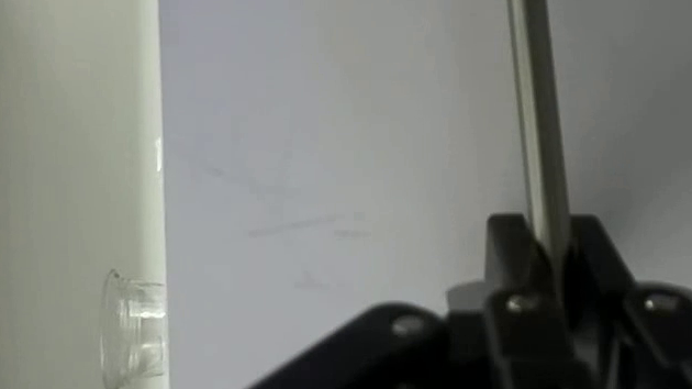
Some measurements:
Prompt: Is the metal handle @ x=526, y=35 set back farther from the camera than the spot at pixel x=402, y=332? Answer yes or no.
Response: Yes

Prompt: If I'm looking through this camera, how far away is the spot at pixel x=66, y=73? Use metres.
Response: It's 1.094 m away.

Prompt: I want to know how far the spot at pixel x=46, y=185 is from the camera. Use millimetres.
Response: The depth is 1067 mm.

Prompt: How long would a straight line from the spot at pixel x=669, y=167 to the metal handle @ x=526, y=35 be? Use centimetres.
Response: Roughly 4.6 cm in a straight line.

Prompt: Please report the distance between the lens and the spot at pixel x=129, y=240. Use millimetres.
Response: It's 1061 mm away.

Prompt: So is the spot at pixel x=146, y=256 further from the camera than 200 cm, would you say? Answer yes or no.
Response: No

